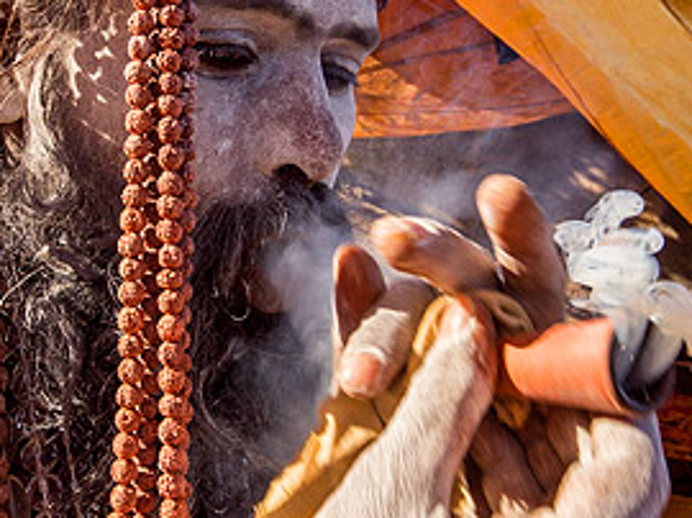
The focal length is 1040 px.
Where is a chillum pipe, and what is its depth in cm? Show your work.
Position in the image: (593, 365)
Endpoints: (501, 367), (677, 357)
Size in pixels = √((677 − 501)² + (367 − 357)²) = 176 px
True size ≈ 6.5 cm
Distance from the camera = focal length × true size / size in pixels = 1040 × 6.5 / 176 = 38.4 cm
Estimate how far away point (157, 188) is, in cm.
51.8
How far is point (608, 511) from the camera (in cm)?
39.2
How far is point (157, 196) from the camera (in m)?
0.518
